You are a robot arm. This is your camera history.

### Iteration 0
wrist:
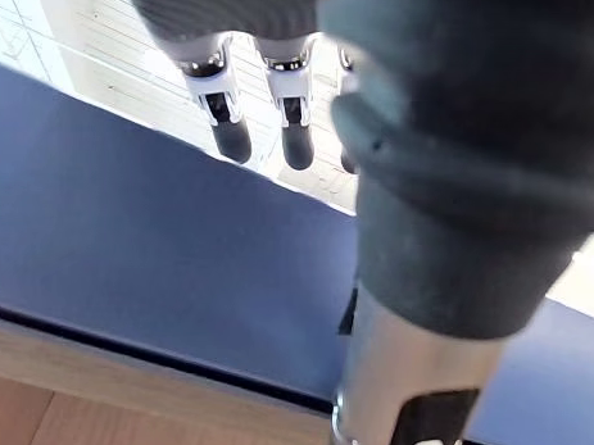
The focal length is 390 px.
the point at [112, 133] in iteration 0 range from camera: 9 cm
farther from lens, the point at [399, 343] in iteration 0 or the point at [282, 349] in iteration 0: the point at [282, 349] in iteration 0

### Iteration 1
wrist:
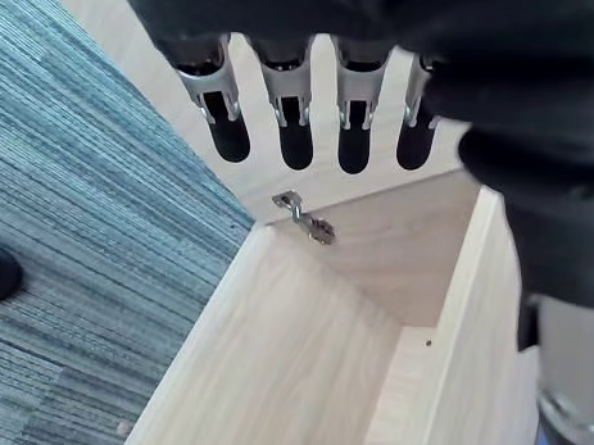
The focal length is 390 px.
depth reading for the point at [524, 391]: 27 cm
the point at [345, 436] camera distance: 64 cm
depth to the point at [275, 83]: 14 cm
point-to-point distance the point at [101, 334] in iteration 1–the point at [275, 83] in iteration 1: 52 cm
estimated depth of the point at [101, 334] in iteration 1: 55 cm
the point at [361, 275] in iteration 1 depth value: 62 cm
